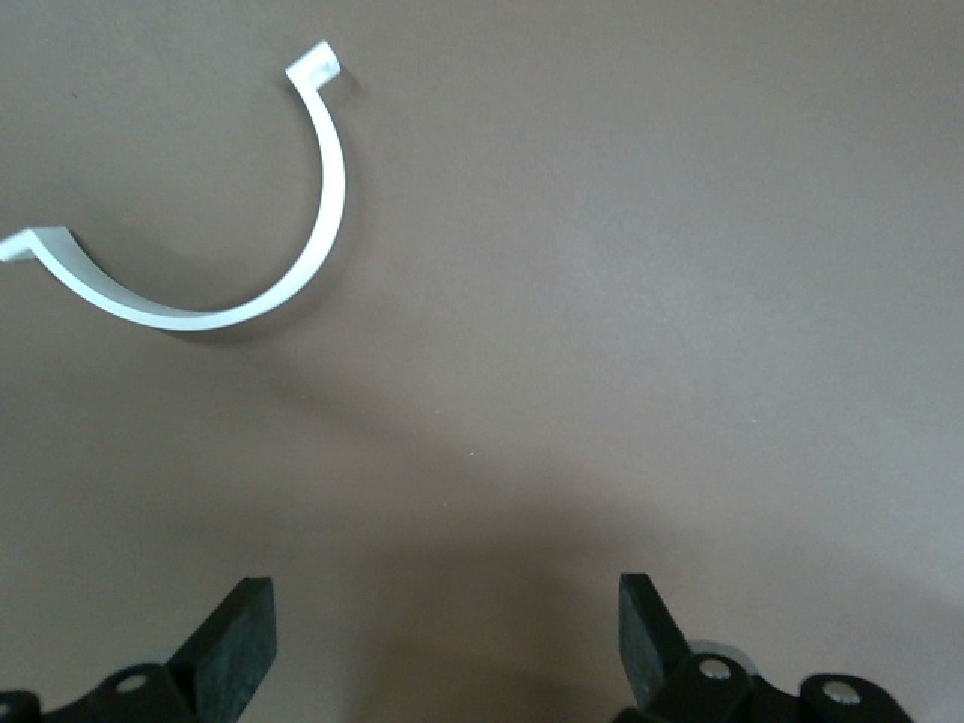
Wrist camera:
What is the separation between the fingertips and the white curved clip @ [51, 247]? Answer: approximately 27.2 cm
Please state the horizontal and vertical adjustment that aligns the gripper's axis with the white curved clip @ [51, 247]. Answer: left 20.8 cm, up 11.1 cm
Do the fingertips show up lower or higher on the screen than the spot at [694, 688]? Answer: higher
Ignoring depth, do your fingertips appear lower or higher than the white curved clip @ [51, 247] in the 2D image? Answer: lower
